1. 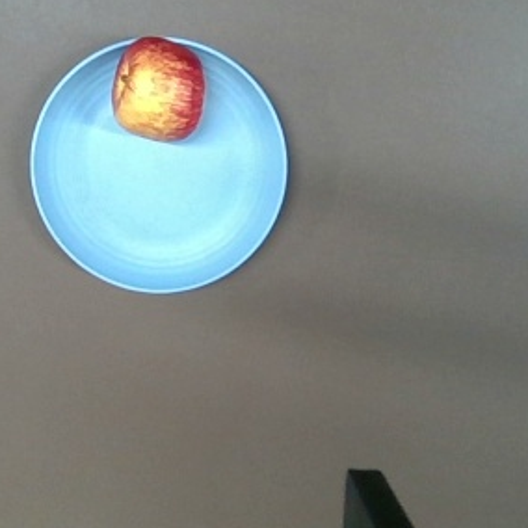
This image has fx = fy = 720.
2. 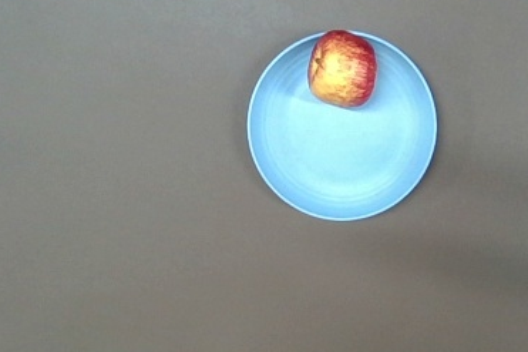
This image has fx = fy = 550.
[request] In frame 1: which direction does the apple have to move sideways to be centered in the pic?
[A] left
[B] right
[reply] [B]
